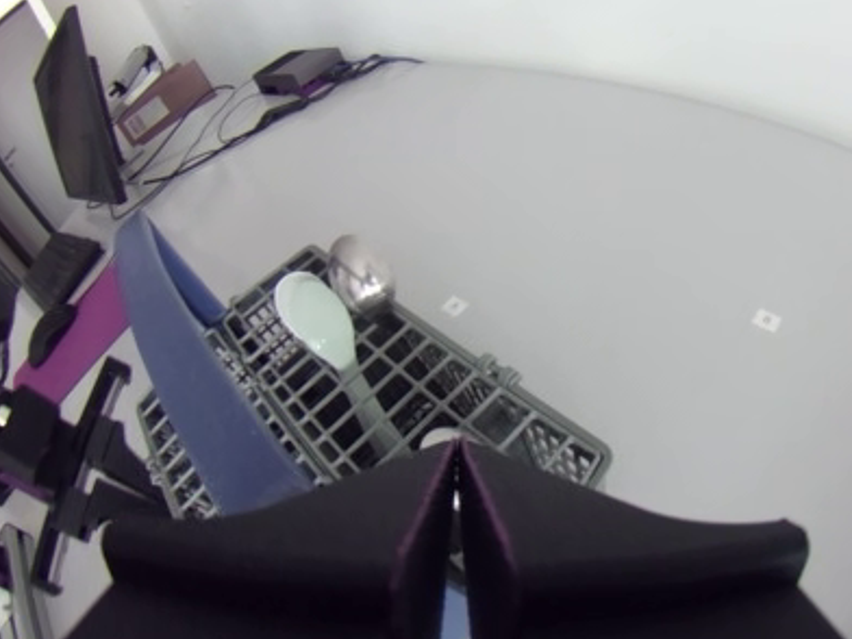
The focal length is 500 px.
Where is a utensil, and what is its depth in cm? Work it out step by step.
Position in the image: (359, 270)
Edge pixels: (331, 249), (386, 305)
Size in the image = sqrt((386 - 331)**2 + (305 - 249)**2) = 78 px
Actual size ~ 3.5 cm
Distance from the camera = focal length * actual size / size in the image = 500 * 3.5 / 78 = 22.4 cm
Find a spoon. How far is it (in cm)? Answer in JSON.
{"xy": [311, 309], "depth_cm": 20.6}
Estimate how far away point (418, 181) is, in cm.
52.4
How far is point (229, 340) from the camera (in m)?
0.24
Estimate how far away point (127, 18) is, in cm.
171.2
